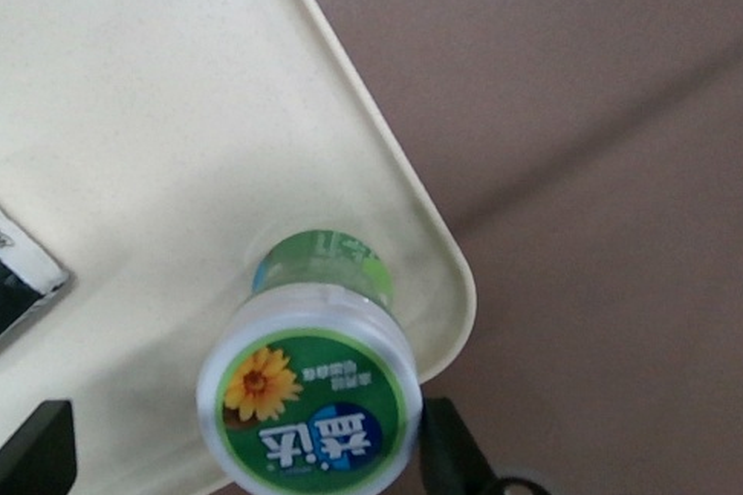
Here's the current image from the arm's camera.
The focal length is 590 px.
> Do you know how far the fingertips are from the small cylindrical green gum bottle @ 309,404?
0.024 metres
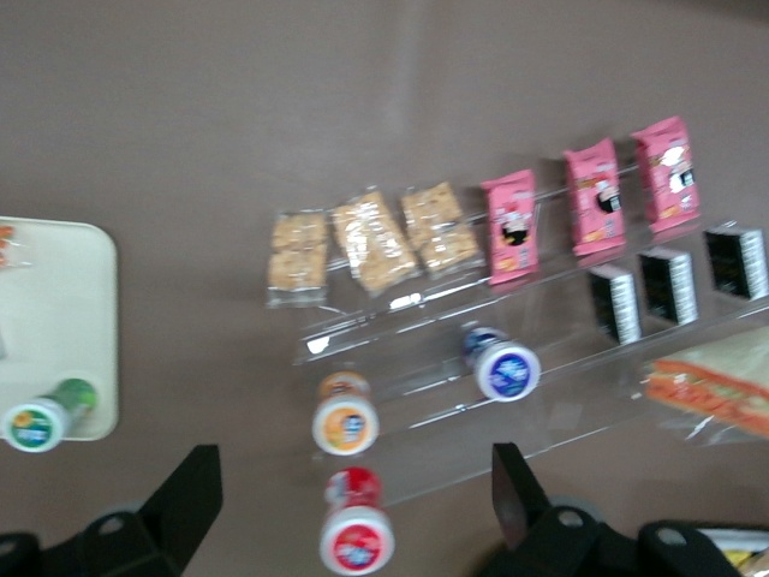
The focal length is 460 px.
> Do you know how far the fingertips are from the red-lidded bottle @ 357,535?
0.270 metres
